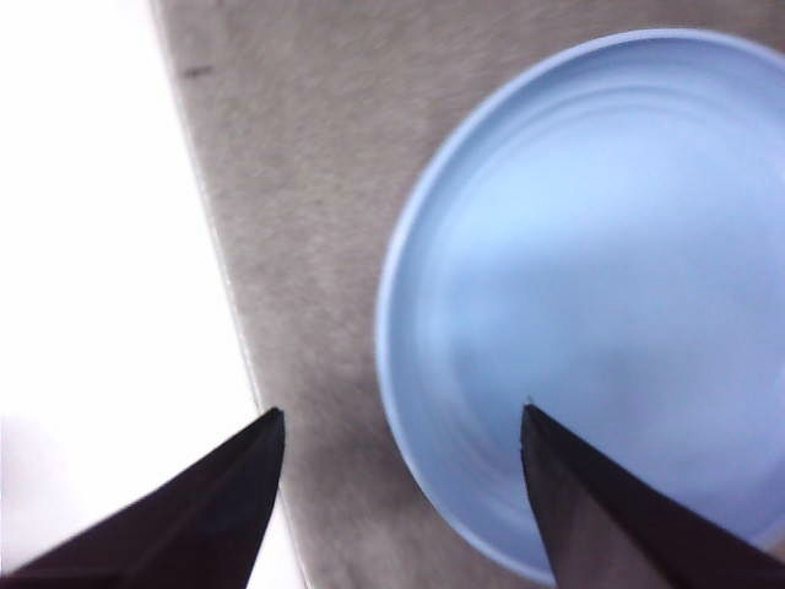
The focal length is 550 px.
How far up or down in the gripper frame must the TCP shift to be aligned with the blue plate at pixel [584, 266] (centimetres)? Reply in plain English.
In the wrist view, the vertical jog that puts the tool tip in line with the blue plate is 1.0 cm up.

How much more must the gripper move forward for its fingers to be level with the blue plate (centimetres)? Reply in plain English.
The gripper's remaining advance to be level with the blue plate is 8.2 cm.

what's the side-to-side gap from the fingers to the blue plate
Measure in centimetres. Reply in plain English.
The left/right displacement of the blue plate relative to the tool tip is 6.4 cm right.

